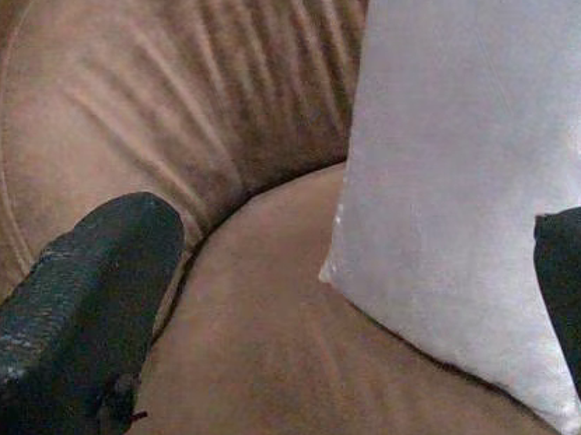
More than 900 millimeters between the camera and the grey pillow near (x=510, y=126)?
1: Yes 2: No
2
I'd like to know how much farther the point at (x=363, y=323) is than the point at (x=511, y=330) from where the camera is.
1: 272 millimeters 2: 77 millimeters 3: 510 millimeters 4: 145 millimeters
4
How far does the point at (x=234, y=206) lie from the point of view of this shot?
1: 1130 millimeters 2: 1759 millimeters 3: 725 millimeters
3
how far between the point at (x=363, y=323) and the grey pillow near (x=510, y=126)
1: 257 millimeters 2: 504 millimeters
1
